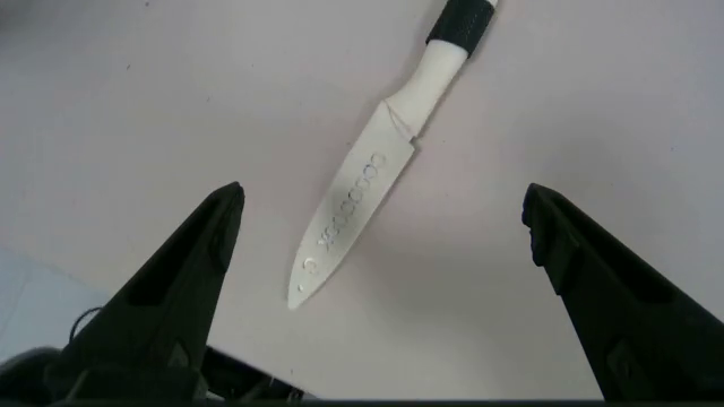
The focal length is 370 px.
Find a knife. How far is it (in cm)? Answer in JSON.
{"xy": [380, 153], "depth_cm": 17.4}
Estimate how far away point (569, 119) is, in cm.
17.1
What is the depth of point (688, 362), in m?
0.062
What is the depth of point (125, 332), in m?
0.067
